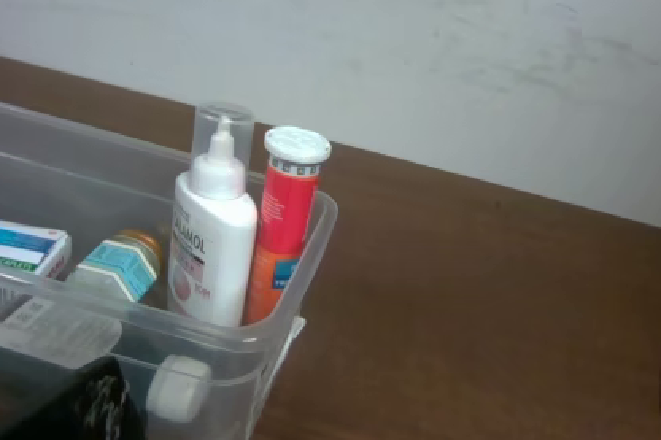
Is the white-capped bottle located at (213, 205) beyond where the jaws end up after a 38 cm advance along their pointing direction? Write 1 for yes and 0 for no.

0

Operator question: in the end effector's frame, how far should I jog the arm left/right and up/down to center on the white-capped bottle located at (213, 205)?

left 0.084 m, down 0.044 m

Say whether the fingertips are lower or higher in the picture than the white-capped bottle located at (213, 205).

lower

